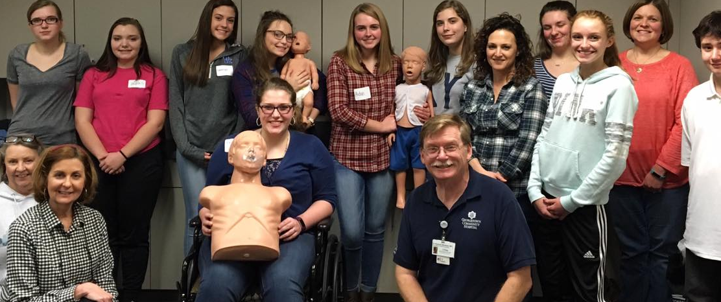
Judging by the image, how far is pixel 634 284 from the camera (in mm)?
3700

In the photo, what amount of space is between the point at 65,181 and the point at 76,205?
16 cm

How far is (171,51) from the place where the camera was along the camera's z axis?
4.59m

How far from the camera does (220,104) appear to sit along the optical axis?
158 inches

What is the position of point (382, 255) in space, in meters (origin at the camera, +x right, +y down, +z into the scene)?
(0.12, 0.55, 4.12)

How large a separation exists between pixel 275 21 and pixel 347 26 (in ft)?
2.37

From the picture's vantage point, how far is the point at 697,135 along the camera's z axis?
3089mm

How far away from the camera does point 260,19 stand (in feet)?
13.6

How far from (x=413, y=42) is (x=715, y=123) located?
1.90m

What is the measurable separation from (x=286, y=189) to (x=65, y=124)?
63.1 inches

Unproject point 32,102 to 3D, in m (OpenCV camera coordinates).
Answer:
(-1.72, -0.25, 4.09)

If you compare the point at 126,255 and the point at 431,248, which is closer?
the point at 431,248

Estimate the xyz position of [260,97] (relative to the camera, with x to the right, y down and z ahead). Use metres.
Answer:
(-0.41, -0.22, 3.17)

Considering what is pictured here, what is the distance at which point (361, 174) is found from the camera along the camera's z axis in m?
3.89

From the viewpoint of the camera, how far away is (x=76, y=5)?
4.57 metres

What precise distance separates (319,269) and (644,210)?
5.15ft

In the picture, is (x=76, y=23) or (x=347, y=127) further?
(x=76, y=23)

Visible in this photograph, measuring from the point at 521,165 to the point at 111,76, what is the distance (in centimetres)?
216

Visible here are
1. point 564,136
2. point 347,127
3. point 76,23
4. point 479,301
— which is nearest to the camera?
point 479,301

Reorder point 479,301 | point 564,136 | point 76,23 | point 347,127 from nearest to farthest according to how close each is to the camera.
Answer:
point 479,301 < point 564,136 < point 347,127 < point 76,23

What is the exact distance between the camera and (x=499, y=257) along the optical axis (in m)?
2.58

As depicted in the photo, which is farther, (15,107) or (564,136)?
(15,107)

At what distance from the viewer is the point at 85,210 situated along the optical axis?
9.62 ft
